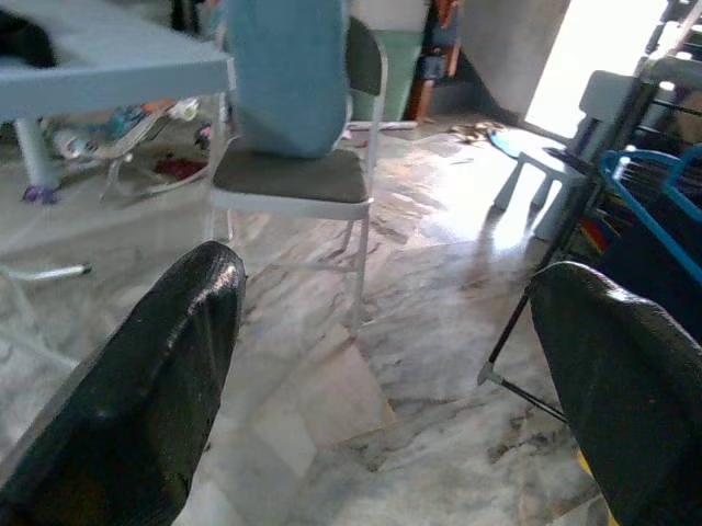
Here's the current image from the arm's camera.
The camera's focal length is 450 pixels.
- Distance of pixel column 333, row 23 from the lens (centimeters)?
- ~96.8 cm
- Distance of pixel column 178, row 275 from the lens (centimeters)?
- ~8.2 cm
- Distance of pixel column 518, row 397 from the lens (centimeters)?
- ~110.0 cm
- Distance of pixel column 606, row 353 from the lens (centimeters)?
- ~7.5 cm
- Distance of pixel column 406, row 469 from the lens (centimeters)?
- ~90.5 cm
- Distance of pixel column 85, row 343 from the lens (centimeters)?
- ~101.0 cm
